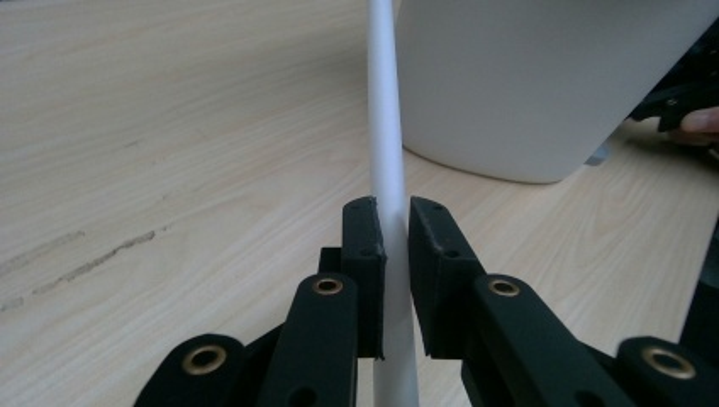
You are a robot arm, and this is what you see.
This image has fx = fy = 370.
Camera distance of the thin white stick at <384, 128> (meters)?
0.133 m
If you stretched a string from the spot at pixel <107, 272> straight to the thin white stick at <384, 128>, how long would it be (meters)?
0.172 m
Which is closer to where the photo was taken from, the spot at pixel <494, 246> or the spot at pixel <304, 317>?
the spot at pixel <304, 317>
